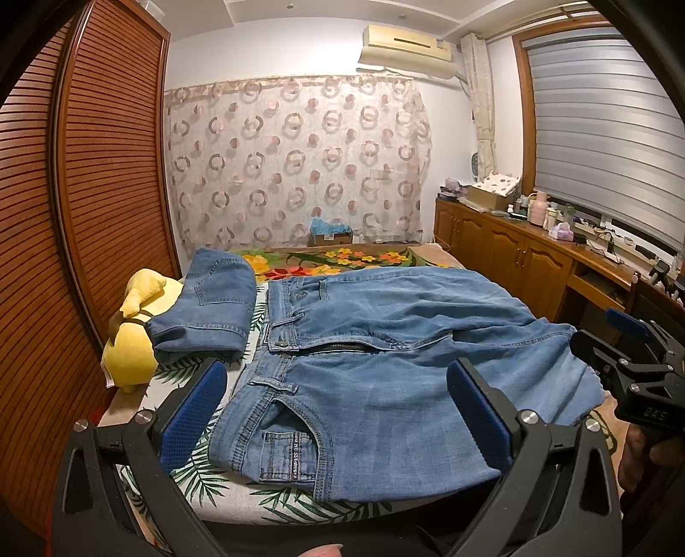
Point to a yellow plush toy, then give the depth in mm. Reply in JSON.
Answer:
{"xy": [132, 338], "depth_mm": 469}

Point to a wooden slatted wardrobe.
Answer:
[86,214]

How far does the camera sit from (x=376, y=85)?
5.626 feet

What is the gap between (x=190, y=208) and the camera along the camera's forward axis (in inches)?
74.38

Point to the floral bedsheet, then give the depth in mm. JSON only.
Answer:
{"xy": [334, 261], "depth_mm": 1357}

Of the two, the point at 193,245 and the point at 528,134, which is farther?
the point at 193,245

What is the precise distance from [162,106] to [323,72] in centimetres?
136.1

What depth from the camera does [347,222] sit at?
7.162ft

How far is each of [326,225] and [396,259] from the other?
824 millimetres

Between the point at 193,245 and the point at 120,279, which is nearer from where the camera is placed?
the point at 120,279

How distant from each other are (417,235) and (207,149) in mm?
1961

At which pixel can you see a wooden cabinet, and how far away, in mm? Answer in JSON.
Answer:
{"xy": [513, 256], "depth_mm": 1395}

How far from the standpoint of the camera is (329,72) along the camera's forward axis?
161.8 centimetres

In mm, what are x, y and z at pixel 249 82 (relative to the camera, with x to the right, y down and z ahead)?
(-688, -1647, 1551)

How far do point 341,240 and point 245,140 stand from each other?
3.664 ft

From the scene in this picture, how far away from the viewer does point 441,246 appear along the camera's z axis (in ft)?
7.40

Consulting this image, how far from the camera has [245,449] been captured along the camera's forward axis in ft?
0.69

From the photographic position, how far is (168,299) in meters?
0.64

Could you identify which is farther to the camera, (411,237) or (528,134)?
(411,237)

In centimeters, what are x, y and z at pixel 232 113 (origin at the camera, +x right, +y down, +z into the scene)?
(-82.1, -139.1, 164.0)

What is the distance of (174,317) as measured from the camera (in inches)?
13.62
